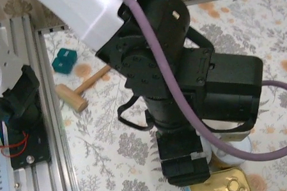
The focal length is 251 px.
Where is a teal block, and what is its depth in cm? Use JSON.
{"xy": [65, 60], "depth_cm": 55.4}
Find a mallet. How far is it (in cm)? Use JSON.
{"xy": [80, 90], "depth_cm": 52.9}
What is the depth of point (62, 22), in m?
0.702
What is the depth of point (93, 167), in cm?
46.5
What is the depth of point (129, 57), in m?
0.205
